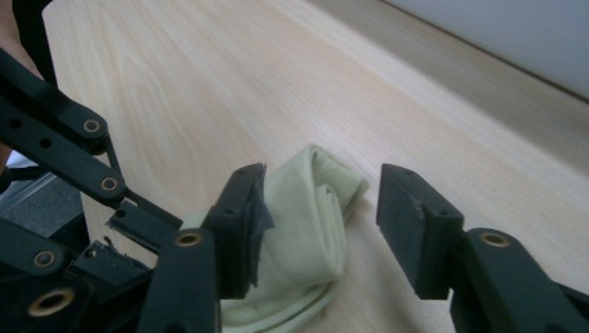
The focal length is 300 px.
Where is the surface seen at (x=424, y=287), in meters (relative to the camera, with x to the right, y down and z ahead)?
(0.032, 0.030, 0.074)

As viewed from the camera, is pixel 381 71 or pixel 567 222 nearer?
pixel 567 222

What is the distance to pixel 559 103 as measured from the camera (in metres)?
0.141

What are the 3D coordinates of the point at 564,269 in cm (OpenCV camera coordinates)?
(9.9, 3.8, 10.9)

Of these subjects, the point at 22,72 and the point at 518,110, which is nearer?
the point at 22,72

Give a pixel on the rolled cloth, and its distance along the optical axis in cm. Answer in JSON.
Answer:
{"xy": [306, 229], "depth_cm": 8.6}

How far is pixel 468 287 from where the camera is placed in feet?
0.213

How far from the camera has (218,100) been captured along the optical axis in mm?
206

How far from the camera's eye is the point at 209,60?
23.2 cm

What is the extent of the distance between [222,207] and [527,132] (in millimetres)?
143

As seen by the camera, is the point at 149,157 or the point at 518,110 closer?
the point at 518,110

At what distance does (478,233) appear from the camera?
68 millimetres

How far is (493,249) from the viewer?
2.48 inches

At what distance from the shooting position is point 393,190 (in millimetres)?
88

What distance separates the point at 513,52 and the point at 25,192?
185.5 cm

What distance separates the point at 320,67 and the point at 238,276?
158 millimetres

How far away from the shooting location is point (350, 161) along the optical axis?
0.509ft

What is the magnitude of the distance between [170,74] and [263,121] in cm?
10.4
